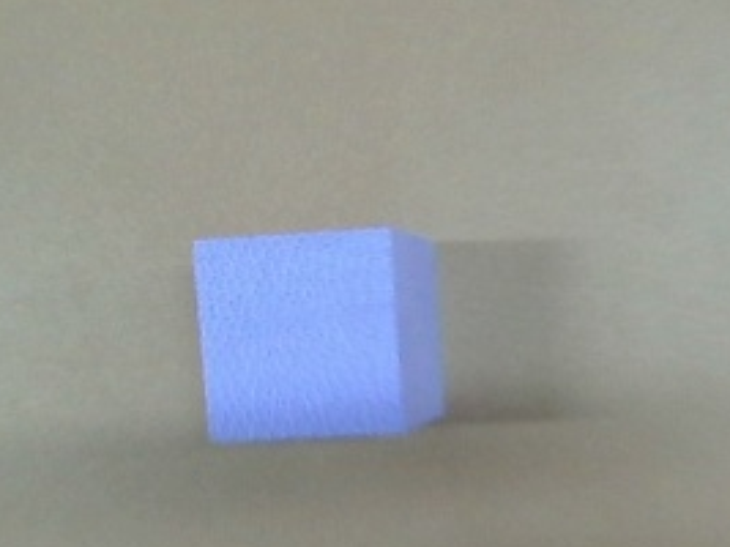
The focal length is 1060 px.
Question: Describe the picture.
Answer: A bluish-purple block with a textured face sits on a plain beige surface, casting a soft shadow to its right.

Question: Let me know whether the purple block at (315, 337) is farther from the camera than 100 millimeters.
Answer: Yes

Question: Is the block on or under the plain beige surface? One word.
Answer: On

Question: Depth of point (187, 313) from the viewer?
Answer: 385 millimeters

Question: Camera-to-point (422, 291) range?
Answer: 343 millimeters

